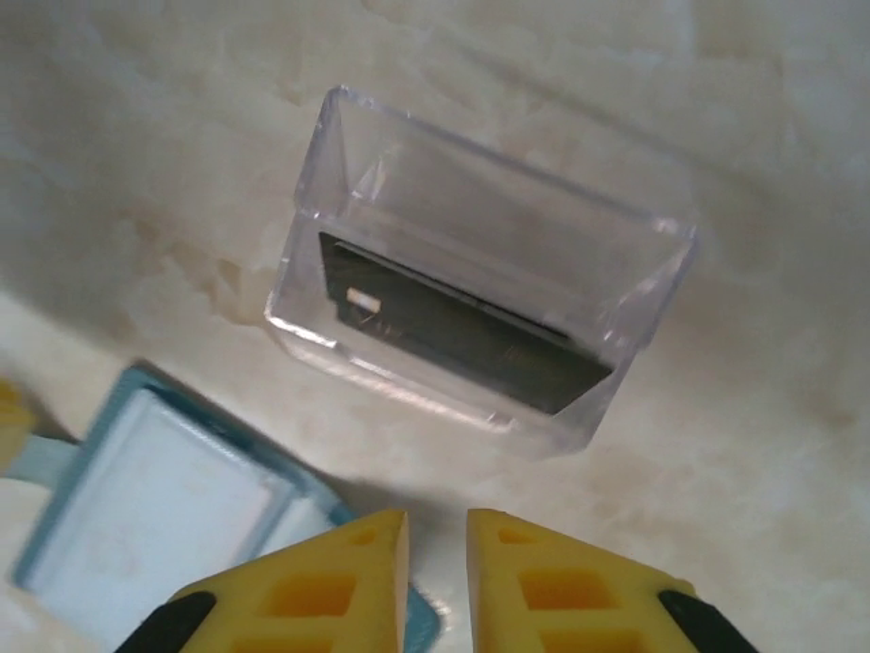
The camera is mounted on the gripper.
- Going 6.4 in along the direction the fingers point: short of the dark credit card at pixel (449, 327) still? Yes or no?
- no
